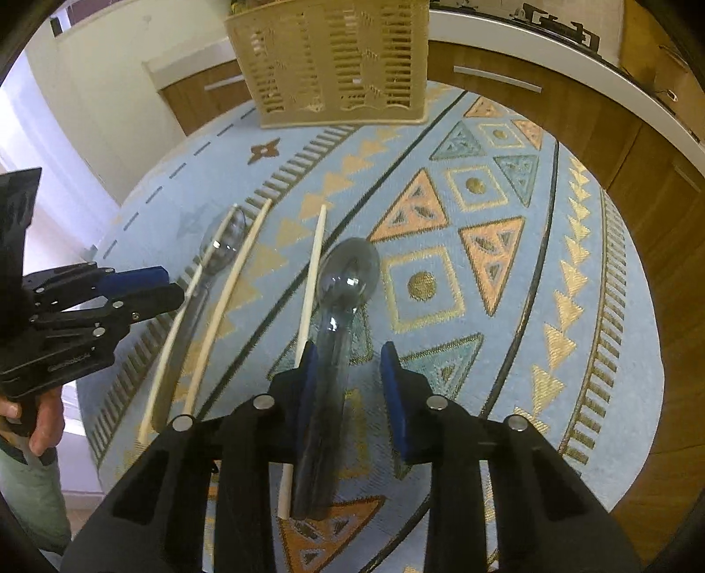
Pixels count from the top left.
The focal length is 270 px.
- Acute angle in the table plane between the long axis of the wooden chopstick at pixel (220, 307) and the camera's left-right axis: 59 deg
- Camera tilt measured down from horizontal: 63 deg
